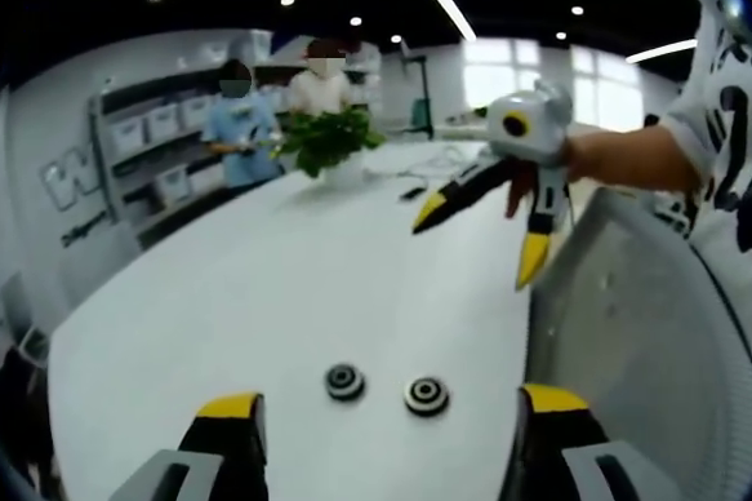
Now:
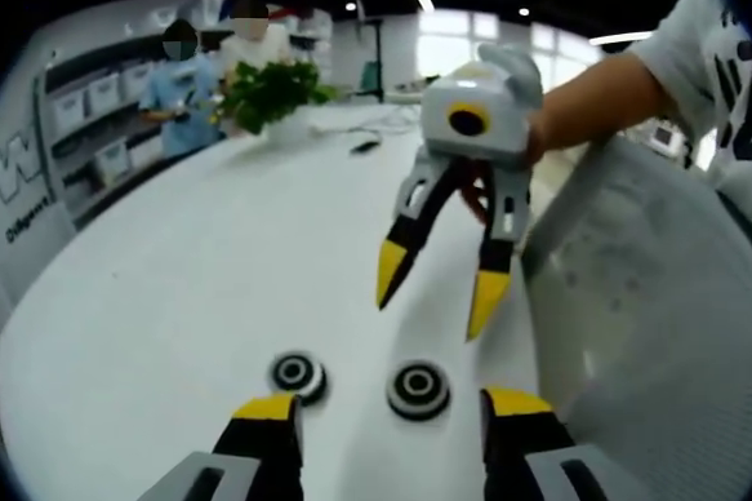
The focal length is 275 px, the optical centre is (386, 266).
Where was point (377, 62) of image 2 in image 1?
[425, 99]
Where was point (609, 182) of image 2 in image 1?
[604, 233]
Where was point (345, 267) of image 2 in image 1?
[386, 305]
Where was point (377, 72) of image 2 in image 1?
[426, 109]
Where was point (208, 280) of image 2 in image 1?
[278, 308]
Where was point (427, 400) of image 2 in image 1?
[431, 402]
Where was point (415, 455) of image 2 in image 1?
[418, 440]
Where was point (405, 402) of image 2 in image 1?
[415, 402]
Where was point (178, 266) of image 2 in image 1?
[251, 294]
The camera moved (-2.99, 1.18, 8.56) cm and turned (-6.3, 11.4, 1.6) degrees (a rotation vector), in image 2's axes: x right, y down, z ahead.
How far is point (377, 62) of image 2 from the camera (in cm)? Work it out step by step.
In image 1: (425, 99)
Lens distortion: too large to triangulate
Estimated depth ≈ 161.6 cm
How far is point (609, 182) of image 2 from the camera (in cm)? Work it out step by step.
In image 1: (604, 233)
Lens distortion: too large to triangulate
Estimated depth ≈ 21.2 cm
